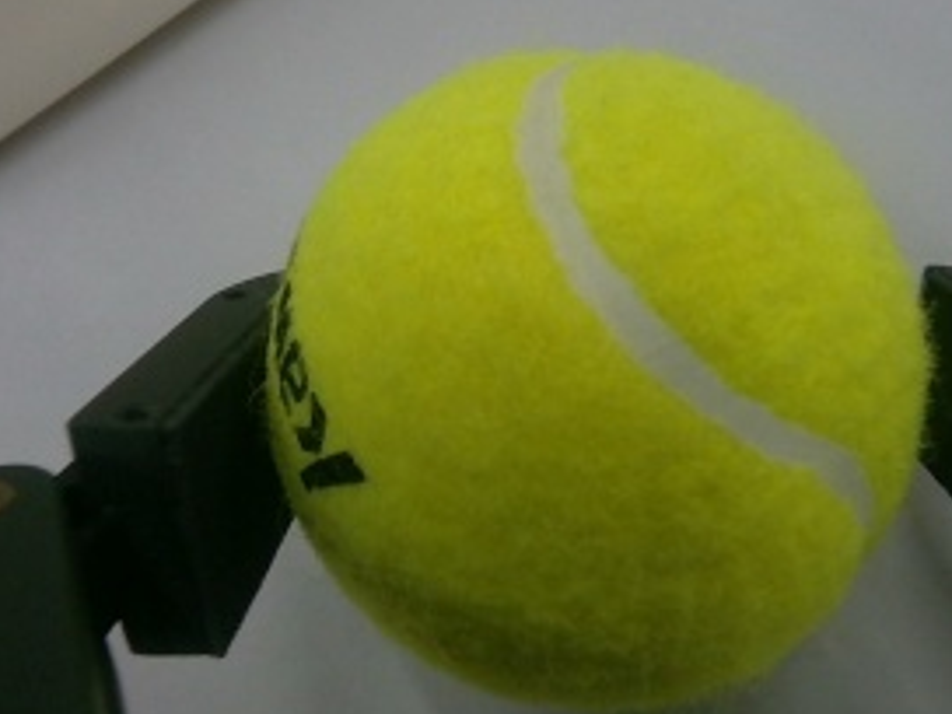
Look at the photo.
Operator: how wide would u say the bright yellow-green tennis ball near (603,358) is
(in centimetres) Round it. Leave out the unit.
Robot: 6
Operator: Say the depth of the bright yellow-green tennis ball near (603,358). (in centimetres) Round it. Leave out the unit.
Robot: 6
